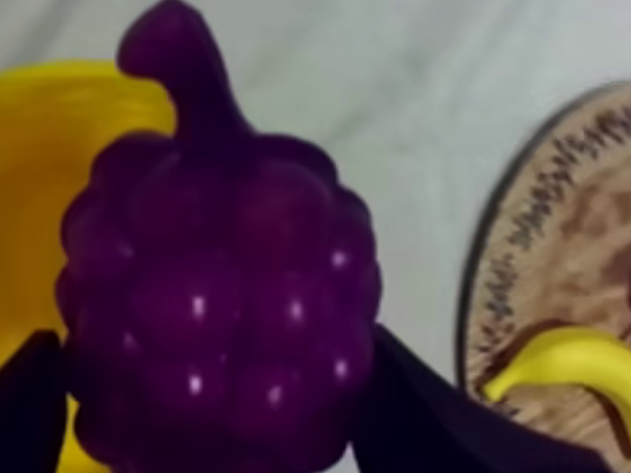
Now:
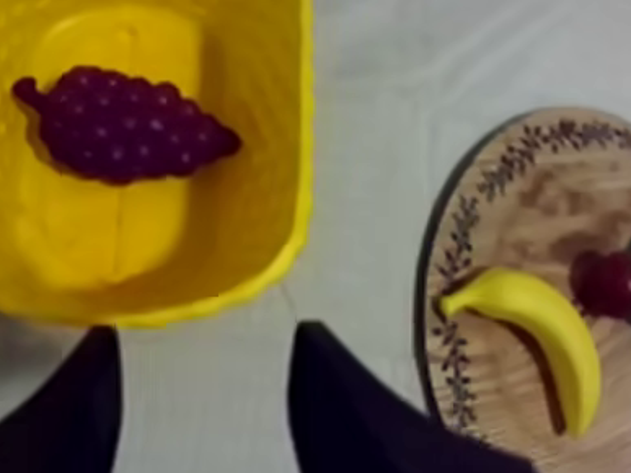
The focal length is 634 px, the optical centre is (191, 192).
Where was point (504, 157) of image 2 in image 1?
[536, 190]
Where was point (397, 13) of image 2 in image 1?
[375, 40]
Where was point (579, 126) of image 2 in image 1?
[619, 112]
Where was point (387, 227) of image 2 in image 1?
[413, 314]
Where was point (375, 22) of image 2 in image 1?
[351, 61]
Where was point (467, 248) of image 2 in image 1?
[507, 313]
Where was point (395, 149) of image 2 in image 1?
[406, 219]
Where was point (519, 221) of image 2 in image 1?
[564, 256]
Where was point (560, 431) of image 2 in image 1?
[630, 457]
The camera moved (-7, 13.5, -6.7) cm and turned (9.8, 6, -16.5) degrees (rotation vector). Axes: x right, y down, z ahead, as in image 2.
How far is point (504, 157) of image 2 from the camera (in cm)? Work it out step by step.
In image 1: (536, 190)
Lens distortion: too large to triangulate
Depth: about 41.3 cm
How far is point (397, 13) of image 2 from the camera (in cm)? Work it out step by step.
In image 1: (375, 40)
Lens distortion: too large to triangulate
Depth: about 44.4 cm
